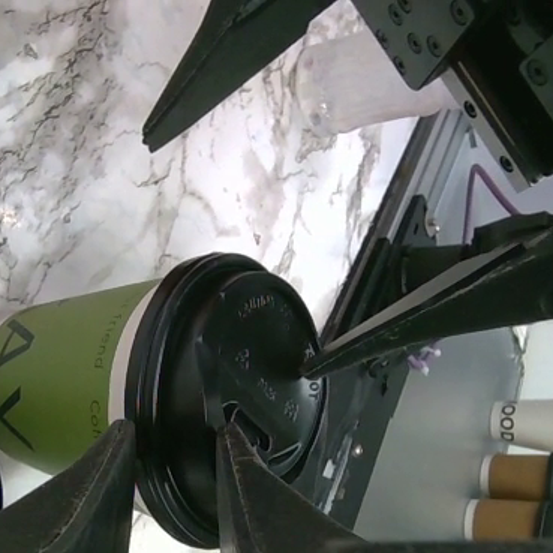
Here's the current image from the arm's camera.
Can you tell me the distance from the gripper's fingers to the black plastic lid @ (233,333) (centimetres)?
3cm
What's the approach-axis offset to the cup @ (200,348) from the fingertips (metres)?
0.02m
